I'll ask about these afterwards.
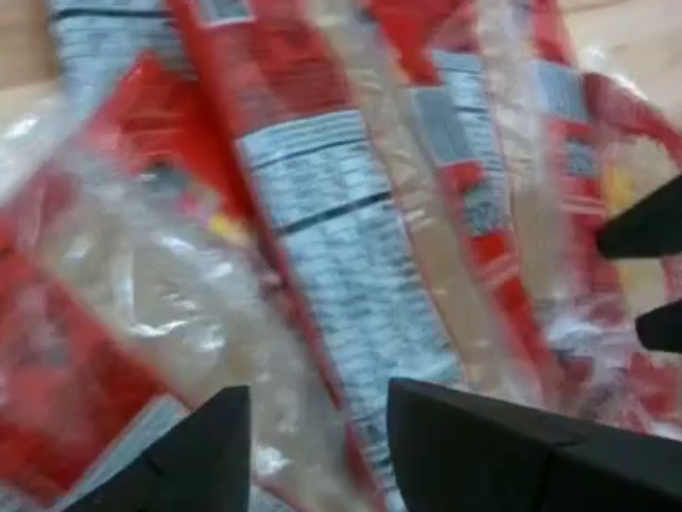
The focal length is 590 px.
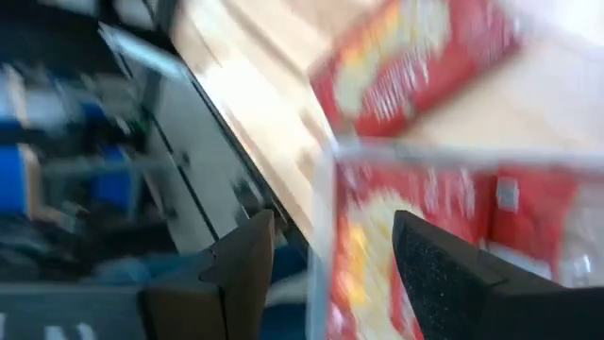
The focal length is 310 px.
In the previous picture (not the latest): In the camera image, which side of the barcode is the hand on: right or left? right
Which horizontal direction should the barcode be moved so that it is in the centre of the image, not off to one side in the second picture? left
